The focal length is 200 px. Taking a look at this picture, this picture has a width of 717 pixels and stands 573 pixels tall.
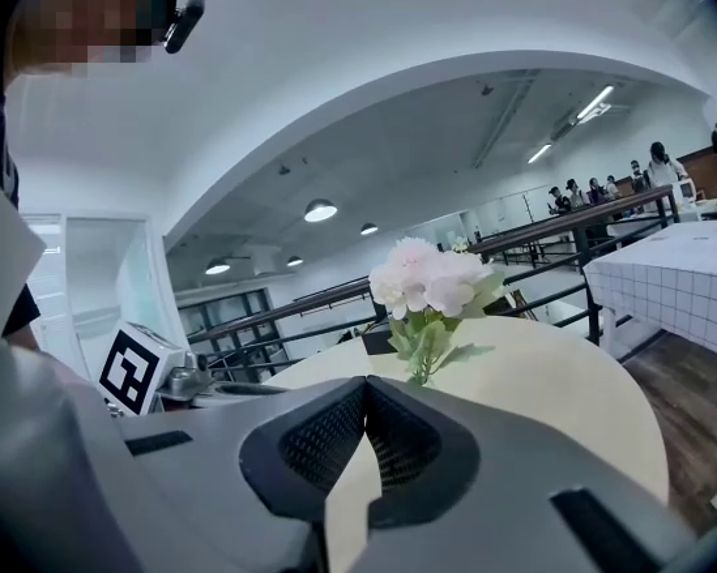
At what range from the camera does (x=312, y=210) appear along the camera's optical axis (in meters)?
2.681

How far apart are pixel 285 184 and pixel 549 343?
3.909 metres

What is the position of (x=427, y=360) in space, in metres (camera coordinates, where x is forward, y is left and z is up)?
(0.206, -0.076, -0.084)

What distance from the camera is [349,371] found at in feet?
1.972

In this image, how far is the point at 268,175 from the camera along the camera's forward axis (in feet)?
9.332

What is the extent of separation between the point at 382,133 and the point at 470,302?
3.586 meters

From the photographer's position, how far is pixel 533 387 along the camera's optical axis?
256 mm

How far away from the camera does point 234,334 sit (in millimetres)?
1558

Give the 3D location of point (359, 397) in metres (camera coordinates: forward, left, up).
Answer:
(0.099, 0.000, -0.059)

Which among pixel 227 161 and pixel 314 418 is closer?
pixel 314 418

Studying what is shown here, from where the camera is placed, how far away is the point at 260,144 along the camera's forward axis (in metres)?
1.136

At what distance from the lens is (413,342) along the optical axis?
19.9 centimetres

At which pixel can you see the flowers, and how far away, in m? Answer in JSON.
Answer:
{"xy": [430, 279], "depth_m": 0.169}

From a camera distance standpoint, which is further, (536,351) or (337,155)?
(337,155)

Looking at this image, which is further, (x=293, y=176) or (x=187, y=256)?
(x=187, y=256)

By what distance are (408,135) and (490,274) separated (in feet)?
12.581

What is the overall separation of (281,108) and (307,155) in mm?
1891

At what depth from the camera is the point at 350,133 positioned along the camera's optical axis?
2.541 metres
